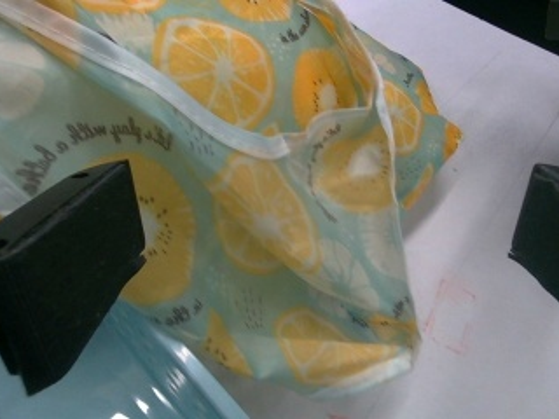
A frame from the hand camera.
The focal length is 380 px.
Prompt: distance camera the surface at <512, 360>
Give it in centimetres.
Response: 21.6 centimetres from the camera.

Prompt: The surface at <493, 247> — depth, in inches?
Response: It's about 10.4 inches away.

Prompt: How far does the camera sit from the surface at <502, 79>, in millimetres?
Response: Approximately 405 millimetres.

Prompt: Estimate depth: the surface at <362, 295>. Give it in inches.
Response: The depth is 6.4 inches.

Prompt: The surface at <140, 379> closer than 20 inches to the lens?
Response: Yes.

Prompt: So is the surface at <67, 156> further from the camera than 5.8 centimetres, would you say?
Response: Yes.

